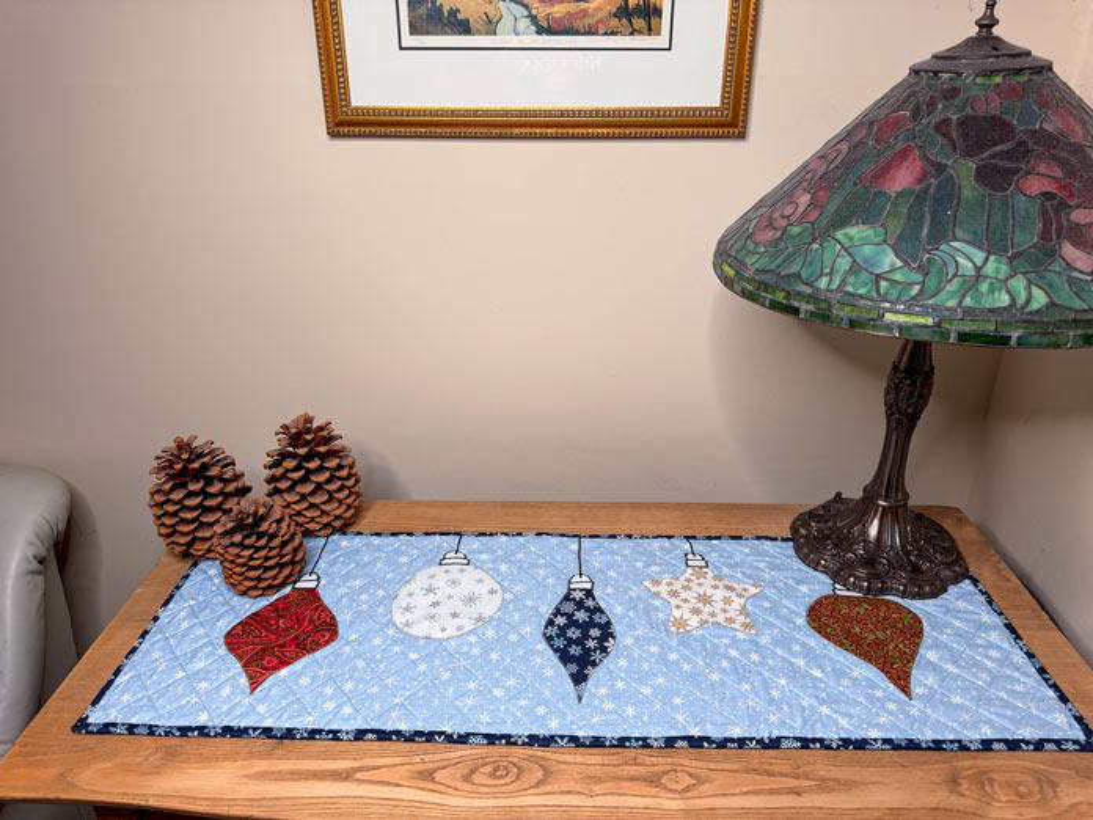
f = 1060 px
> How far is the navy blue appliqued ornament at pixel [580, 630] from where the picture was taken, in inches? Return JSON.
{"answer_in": 44.3}
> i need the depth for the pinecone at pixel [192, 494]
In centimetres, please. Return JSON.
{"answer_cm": 121.9}
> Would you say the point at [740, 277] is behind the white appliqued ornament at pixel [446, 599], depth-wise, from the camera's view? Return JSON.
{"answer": false}
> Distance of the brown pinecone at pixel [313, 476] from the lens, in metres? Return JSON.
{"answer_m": 1.253}
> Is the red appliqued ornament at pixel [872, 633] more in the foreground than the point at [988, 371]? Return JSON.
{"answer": true}
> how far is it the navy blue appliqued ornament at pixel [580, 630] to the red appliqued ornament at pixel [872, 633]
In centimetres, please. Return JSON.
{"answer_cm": 30.8}
